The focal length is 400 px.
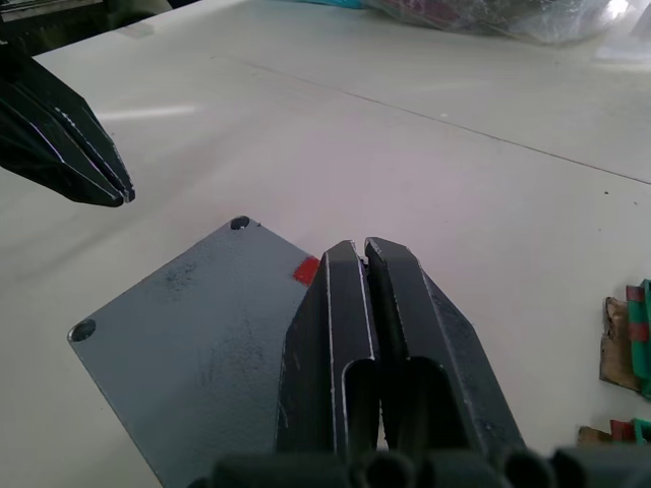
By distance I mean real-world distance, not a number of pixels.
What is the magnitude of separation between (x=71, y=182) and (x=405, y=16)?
41.0 cm

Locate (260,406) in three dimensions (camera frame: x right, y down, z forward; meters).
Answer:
(-0.015, 0.039, 0.095)

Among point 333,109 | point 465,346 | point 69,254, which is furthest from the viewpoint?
point 333,109

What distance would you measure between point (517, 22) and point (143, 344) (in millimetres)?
419

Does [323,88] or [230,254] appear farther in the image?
[323,88]

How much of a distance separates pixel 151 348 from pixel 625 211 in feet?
0.705

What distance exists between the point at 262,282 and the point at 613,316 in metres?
0.134

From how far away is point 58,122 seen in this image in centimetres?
13.8

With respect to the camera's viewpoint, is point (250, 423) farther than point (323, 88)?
No

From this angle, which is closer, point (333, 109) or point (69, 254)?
point (69, 254)

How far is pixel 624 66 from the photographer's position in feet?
1.008

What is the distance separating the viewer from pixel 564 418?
0.127 metres

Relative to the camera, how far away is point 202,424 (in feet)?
0.300

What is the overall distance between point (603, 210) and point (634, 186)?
0.029 meters

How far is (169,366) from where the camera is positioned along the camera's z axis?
102 millimetres

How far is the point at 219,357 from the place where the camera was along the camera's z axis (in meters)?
0.103

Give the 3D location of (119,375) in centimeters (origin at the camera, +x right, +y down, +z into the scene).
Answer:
(-5.3, 3.5, 10.2)

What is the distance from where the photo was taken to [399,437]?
63 millimetres

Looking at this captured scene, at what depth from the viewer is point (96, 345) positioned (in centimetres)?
11.1

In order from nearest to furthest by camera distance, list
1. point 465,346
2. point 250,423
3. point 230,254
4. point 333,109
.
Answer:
point 465,346, point 250,423, point 230,254, point 333,109

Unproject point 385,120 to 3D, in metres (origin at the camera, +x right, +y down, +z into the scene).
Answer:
(0.043, -0.088, 0.288)

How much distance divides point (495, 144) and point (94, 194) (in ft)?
0.727

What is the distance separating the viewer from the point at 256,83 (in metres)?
0.366
